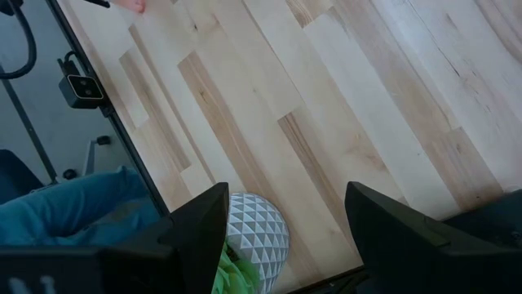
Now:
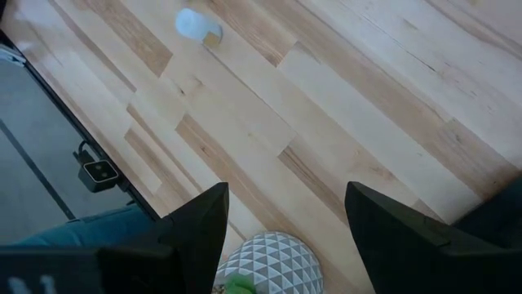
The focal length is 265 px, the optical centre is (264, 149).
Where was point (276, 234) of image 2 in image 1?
[254, 196]
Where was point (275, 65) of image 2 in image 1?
[302, 26]
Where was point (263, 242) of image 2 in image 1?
[241, 200]
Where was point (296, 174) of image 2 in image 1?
[291, 143]
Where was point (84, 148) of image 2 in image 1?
[71, 58]
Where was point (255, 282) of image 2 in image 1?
[229, 233]
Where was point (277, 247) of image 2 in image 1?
[255, 207]
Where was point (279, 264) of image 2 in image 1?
[254, 223]
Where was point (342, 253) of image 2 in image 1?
[313, 230]
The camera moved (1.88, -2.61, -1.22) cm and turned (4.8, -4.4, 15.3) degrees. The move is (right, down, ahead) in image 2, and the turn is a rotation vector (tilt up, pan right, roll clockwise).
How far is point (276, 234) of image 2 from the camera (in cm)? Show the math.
In image 1: (254, 196)
Lens distortion: small
Corrected for the turn = (254, 196) rotated by (-4.8, 4.4, -15.3) degrees = (290, 217)
Parallax in y = 217 - 234 = -17 px
Pixels from centre = 217 - 149 = 68 px
Depth = (focal length · move down - pixels from centre · move ahead) / parallax = (265 · (-2.61) - 68 · (-1.22)) / (-17) = (-691.65 - (-82.96)) / (-17) = -608.69 / (-17) = 35.8 cm
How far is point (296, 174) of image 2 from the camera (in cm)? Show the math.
In image 1: (291, 143)
Lens distortion: small
Corrected for the turn = (291, 143) rotated by (-4.8, 4.4, -15.3) degrees = (312, 155)
Parallax in y = 155 - 174 = -19 px
Pixels from centre = 155 - 149 = 6 px
Depth = (focal length · move down - pixels from centre · move ahead) / parallax = (265 · (-2.61) - 6 · (-1.22)) / (-19) = (-691.65 - (-7.32)) / (-19) = -684.33 / (-19) = 36.0 cm
